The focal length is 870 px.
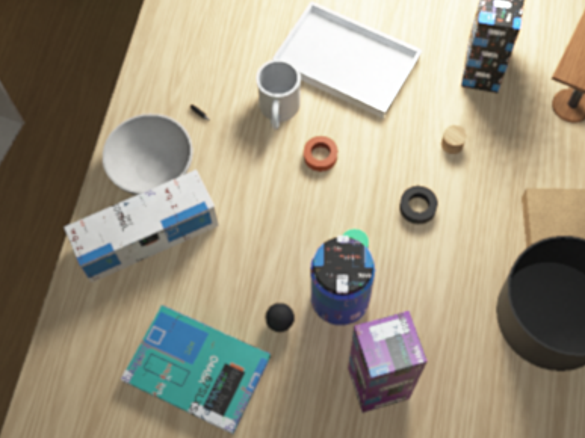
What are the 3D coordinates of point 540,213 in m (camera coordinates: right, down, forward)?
(0.366, -0.008, 1.294)

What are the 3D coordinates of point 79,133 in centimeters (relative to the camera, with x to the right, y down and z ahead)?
(-59.4, -23.8, 242.5)

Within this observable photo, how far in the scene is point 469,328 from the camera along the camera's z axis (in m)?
1.26

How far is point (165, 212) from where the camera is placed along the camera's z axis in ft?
4.15

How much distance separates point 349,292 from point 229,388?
0.749 feet

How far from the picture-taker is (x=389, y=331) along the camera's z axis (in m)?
1.05

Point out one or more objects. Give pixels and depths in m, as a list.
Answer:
- mug (277, 83): 1.421 m
- box (386, 361): 1.034 m
- cylinder (454, 139): 1.352 m

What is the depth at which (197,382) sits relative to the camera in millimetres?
1221

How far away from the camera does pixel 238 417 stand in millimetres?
1201

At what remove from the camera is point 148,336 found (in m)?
1.25

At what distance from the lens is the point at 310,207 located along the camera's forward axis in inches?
52.90

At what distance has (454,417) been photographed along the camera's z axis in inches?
47.69
